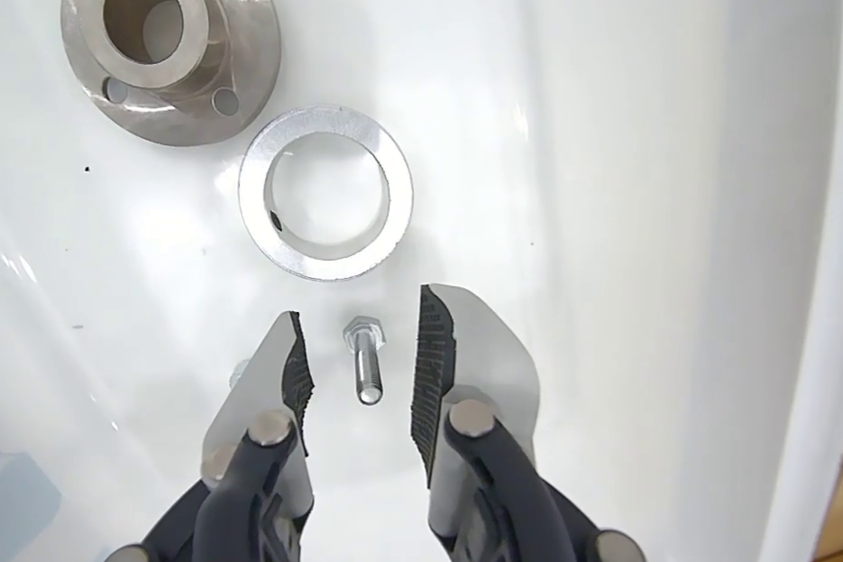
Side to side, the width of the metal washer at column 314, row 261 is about 5 centimeters.
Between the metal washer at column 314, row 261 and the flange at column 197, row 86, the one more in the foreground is the flange.
